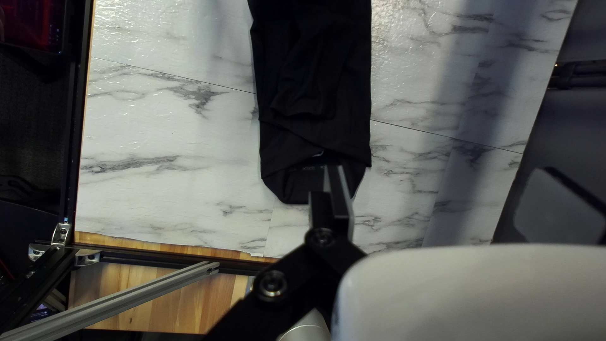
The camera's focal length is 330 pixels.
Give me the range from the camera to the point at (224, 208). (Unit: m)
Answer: 0.564
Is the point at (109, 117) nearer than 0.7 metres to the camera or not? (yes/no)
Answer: yes
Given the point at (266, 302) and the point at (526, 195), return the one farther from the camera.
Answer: point at (526, 195)
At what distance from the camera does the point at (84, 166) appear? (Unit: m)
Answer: 0.507
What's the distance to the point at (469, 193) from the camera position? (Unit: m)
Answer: 0.648
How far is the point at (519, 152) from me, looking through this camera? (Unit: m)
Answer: 0.646
